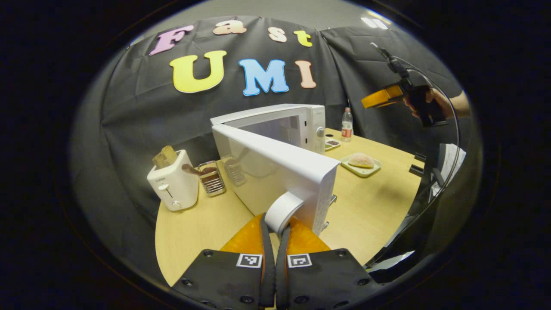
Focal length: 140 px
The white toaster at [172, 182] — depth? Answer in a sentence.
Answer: The camera is separated from the white toaster at [172, 182] by 33.3 cm.
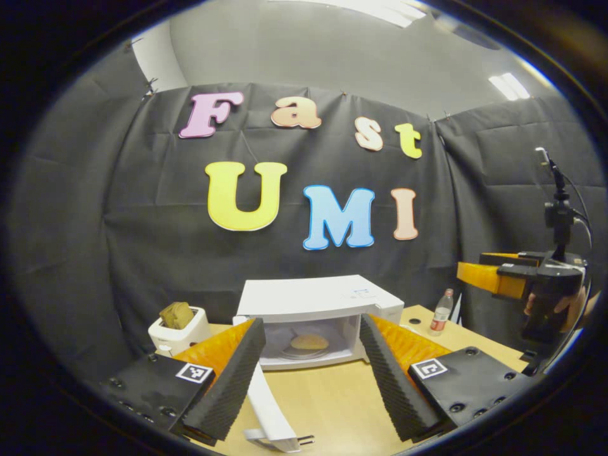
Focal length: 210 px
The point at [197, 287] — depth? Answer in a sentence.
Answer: The camera is separated from the point at [197, 287] by 71.8 cm.
